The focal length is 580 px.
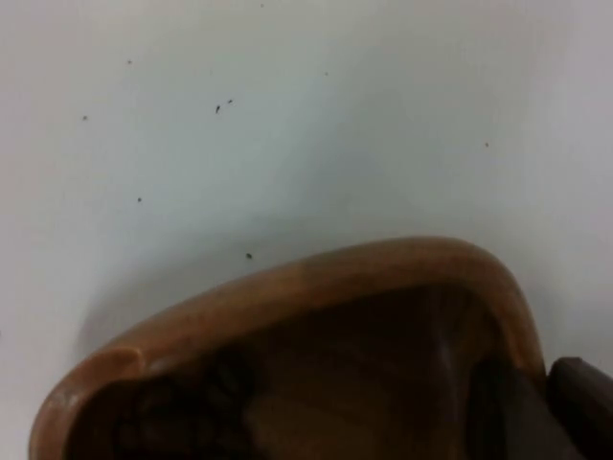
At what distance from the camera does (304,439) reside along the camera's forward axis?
113 mm

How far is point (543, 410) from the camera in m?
0.096

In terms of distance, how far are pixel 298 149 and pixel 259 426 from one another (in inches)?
2.40

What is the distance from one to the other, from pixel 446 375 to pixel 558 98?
73 millimetres

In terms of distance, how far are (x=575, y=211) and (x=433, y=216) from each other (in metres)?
0.034

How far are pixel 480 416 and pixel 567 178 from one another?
0.063 m

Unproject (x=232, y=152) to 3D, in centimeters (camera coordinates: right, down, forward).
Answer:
(-1.6, -2.1, 13.1)

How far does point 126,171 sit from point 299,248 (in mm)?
42

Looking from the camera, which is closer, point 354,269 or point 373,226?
point 354,269

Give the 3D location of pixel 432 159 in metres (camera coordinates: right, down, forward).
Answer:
(0.030, -0.020, 0.136)

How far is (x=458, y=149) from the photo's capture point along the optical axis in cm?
13.7

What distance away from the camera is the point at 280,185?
5.20 inches

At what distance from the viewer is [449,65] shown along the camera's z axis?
0.137 m

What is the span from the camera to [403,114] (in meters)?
0.136

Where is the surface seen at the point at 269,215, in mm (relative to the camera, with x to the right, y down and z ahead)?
(-8, -7, 132)

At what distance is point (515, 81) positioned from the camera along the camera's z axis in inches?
5.45

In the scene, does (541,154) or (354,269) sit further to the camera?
(541,154)

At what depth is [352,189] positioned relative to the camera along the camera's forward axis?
0.134 metres

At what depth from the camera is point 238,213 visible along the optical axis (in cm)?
13.1

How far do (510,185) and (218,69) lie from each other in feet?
0.237
